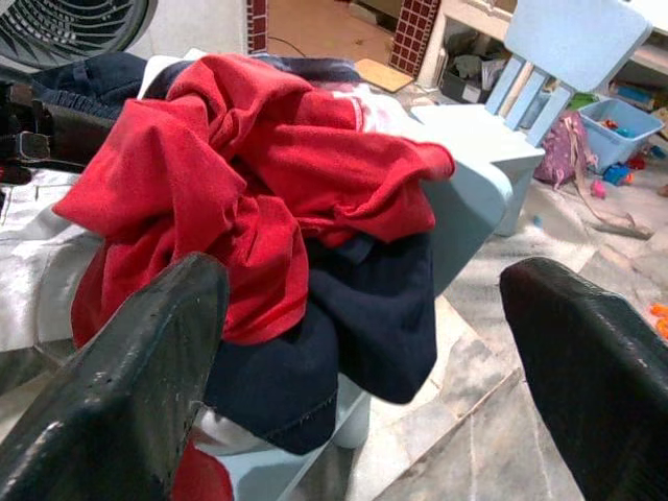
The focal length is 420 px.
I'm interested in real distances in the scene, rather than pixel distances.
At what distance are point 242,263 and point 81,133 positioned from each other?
0.12m

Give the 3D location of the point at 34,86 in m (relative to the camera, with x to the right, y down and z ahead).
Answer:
(-0.246, -0.132, 0.350)

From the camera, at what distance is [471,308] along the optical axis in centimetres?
112.5

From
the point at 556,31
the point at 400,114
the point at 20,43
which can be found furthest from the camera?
the point at 556,31

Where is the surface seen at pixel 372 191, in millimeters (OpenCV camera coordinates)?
(23, -32, 252)

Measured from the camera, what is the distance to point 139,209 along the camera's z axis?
0.21 meters

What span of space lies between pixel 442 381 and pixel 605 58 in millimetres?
834

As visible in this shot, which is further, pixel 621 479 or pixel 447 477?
pixel 447 477

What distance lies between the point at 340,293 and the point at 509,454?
0.82 m

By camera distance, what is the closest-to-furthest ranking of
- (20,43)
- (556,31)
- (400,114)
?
1. (400,114)
2. (20,43)
3. (556,31)

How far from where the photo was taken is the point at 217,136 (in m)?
0.24

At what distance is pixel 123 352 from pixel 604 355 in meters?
0.07

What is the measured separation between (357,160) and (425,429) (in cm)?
80.0

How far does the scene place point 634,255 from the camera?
4.397 ft

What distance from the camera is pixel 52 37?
546 mm

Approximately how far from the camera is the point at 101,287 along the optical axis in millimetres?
233

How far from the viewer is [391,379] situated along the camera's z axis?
27.2cm

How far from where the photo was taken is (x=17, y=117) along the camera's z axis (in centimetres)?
22.1

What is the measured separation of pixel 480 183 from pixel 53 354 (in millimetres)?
362

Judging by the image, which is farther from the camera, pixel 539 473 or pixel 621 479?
pixel 539 473

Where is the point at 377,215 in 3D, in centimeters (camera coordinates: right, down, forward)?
(2.6, -1.8, 25.3)

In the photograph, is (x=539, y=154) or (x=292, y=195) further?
(x=539, y=154)

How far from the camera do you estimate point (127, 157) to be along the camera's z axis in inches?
8.03
